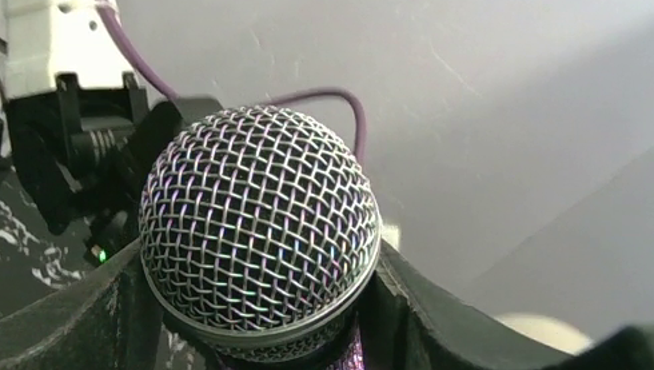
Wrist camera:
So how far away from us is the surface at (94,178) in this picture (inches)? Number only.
12.4
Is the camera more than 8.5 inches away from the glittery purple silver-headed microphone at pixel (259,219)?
Nope
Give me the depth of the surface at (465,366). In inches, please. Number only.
2.6
